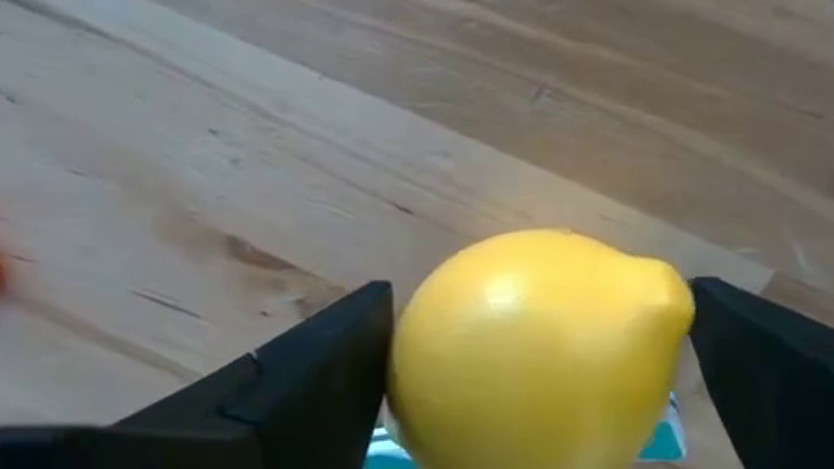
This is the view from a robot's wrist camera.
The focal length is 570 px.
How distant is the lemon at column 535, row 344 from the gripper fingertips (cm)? 3.1 cm
